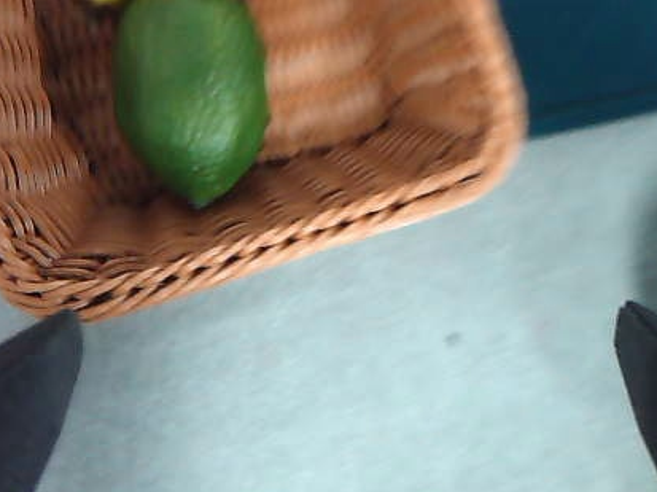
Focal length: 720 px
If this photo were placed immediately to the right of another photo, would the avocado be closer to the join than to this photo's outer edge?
yes
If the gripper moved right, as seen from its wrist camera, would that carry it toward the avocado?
no
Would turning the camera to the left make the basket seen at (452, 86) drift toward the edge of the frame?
yes
